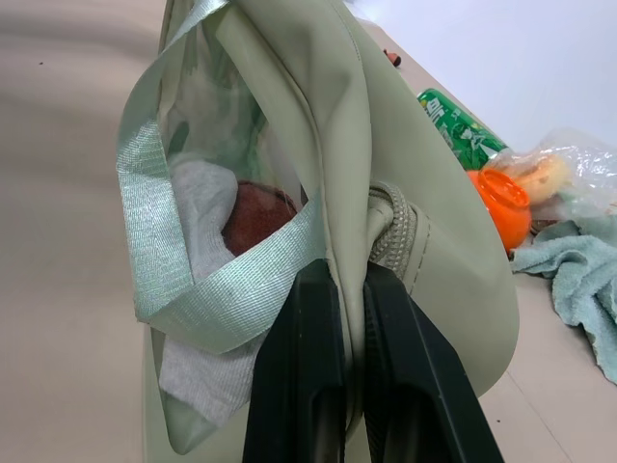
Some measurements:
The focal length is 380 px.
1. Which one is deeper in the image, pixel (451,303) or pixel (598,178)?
pixel (598,178)
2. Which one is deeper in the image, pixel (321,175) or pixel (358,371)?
pixel (321,175)
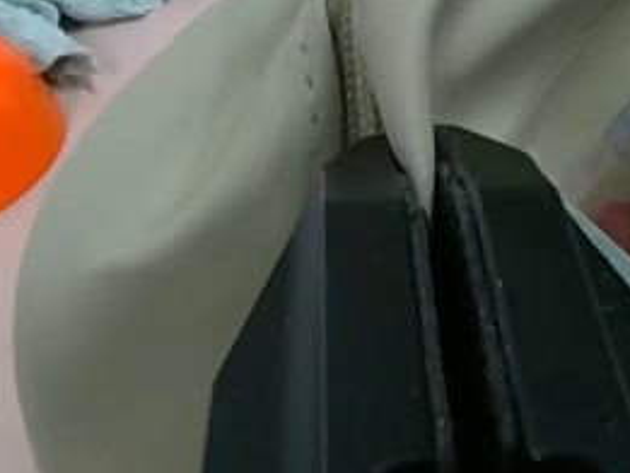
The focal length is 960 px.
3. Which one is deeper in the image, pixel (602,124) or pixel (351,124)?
pixel (602,124)
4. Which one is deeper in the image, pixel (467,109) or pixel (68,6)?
pixel (68,6)
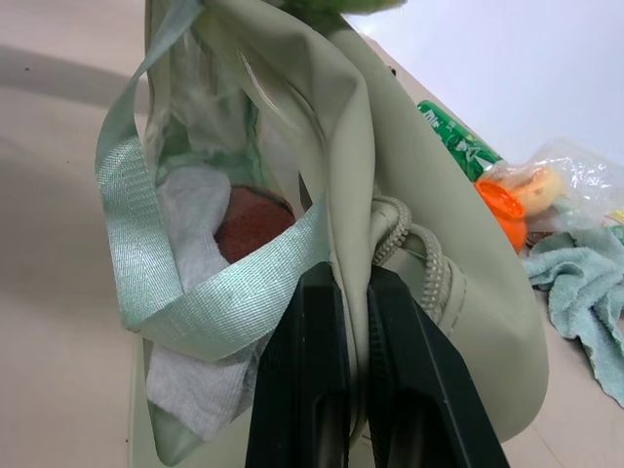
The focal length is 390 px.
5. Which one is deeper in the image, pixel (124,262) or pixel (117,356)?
pixel (117,356)
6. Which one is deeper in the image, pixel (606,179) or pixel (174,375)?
pixel (606,179)
